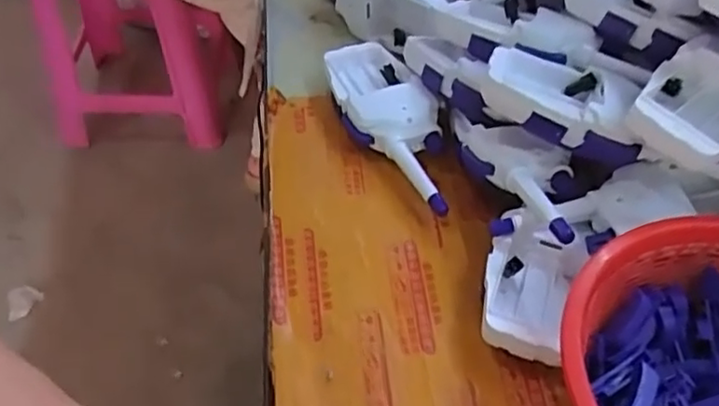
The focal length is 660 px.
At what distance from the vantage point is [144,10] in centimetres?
155.8

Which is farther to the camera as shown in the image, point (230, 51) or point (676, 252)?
point (230, 51)

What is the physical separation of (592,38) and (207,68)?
123.0 centimetres

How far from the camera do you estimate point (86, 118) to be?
142.6cm

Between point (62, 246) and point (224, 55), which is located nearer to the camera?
point (62, 246)

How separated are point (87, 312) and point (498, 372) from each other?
1.058 meters

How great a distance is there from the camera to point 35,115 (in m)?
1.405

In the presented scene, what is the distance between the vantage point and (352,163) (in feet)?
1.541

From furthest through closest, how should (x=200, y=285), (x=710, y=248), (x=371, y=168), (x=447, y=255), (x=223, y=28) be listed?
(x=223, y=28), (x=200, y=285), (x=371, y=168), (x=447, y=255), (x=710, y=248)

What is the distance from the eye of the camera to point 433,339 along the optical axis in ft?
1.228

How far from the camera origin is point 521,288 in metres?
0.378

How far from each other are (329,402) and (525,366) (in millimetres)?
110

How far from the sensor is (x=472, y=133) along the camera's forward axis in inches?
17.12

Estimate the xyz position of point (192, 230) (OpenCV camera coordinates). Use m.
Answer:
(-0.335, 0.055, 1.331)

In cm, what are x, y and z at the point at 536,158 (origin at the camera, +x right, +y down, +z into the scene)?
(10.7, -2.7, 39.5)

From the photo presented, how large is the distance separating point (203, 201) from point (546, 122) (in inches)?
41.80

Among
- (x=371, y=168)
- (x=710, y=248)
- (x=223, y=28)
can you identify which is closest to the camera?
(x=710, y=248)

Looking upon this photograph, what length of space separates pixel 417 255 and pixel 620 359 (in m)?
0.137

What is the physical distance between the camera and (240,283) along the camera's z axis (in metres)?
1.203

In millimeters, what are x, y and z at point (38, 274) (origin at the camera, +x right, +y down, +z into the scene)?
(-609, 136, 1263)

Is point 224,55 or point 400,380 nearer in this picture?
point 400,380

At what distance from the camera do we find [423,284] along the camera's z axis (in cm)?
40.1

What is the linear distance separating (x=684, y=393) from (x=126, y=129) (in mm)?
1303
